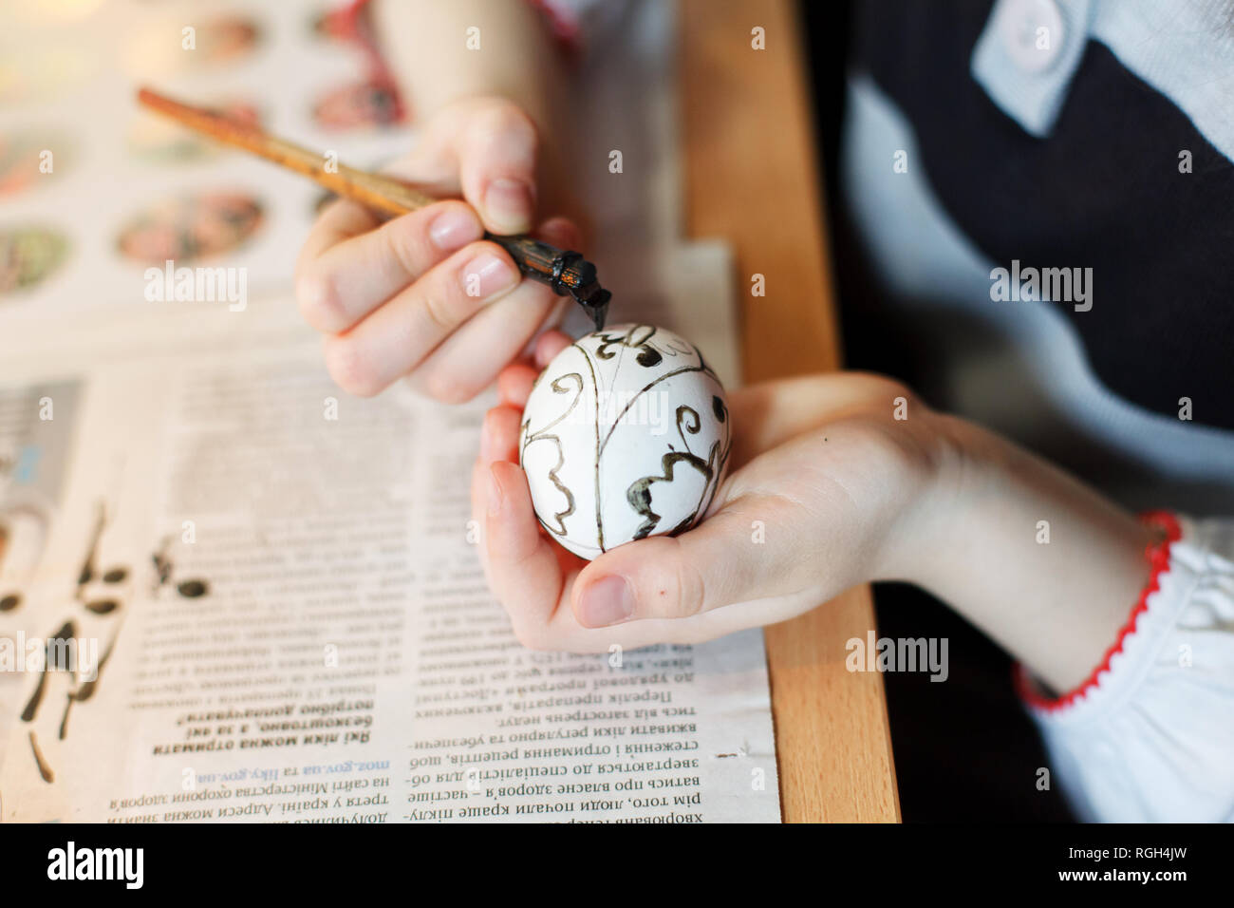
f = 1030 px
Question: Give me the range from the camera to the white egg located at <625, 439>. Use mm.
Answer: About 207 millimetres

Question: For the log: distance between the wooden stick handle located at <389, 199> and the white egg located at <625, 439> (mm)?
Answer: About 90 millimetres

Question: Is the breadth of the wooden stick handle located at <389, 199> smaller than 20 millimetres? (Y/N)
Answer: Y

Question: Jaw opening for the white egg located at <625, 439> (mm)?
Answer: About 43 millimetres

